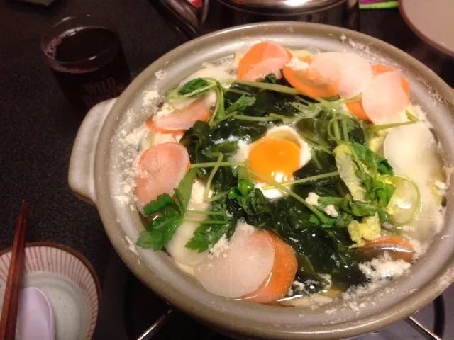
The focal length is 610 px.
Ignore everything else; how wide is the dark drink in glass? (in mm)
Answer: 78mm
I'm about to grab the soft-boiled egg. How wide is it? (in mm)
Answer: 46mm
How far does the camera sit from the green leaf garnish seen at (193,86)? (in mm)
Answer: 485mm
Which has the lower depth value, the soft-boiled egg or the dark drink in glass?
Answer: The soft-boiled egg
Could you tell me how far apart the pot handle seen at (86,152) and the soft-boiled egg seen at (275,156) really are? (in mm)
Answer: 143mm
